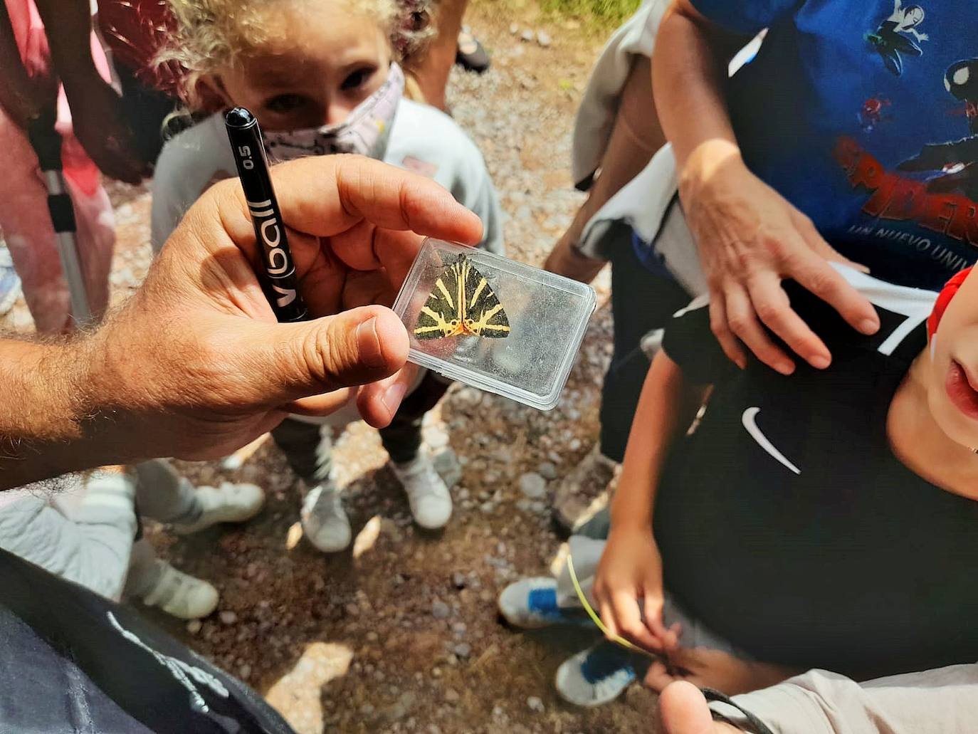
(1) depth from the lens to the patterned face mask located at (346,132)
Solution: 596 millimetres
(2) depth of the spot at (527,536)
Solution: 833 millimetres
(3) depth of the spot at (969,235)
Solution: 448 millimetres
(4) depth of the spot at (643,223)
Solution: 623 millimetres
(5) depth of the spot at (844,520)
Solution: 498 millimetres
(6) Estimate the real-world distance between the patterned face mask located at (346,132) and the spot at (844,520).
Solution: 470 millimetres
